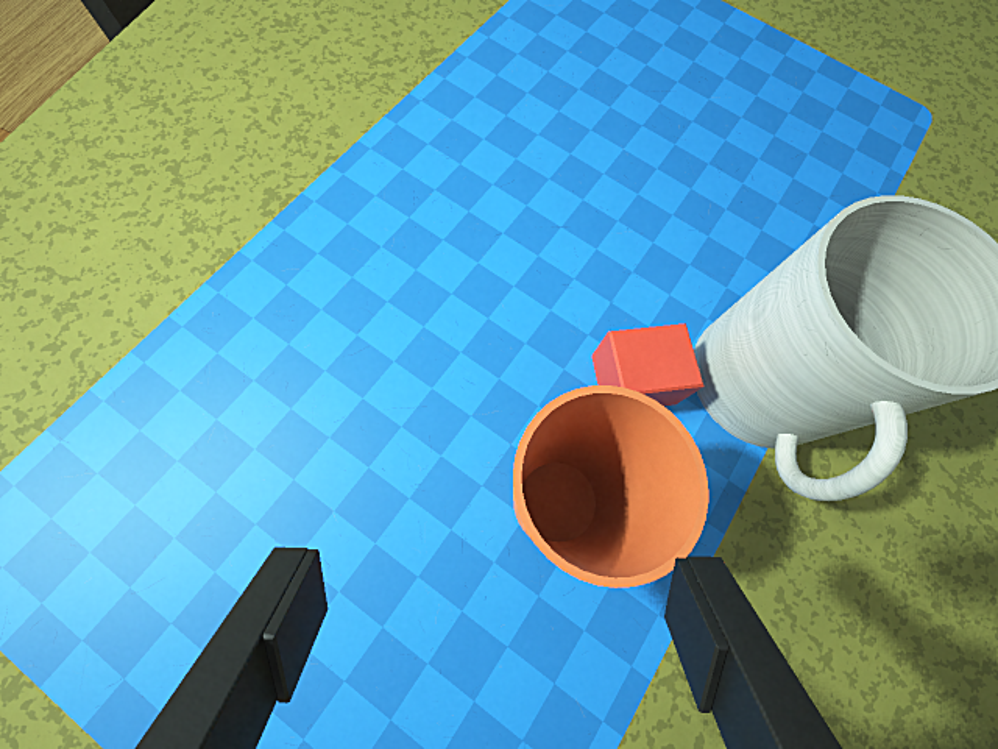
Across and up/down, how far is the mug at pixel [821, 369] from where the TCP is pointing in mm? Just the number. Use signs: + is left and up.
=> (-135, 10)
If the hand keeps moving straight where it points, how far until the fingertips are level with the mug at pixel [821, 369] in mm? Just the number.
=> 108
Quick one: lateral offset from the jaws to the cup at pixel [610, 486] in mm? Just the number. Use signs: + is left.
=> -56
